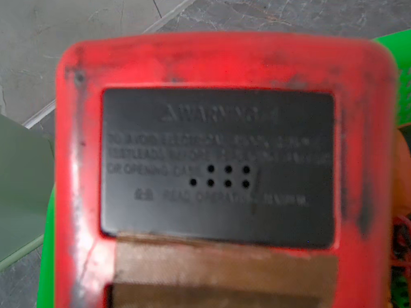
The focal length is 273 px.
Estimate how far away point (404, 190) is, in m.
0.182
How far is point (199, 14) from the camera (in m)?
0.362
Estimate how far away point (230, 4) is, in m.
0.355
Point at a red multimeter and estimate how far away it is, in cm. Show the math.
Location: (222, 157)
Edge pixels: (55, 219), (389, 221)
Apparent span = √((389 − 55)² + (221 − 219)²) = 334 px
True span ≈ 7.4 cm
Distance = focal length × true span / apparent span = 273 × 7.4 / 334 = 6.0 cm
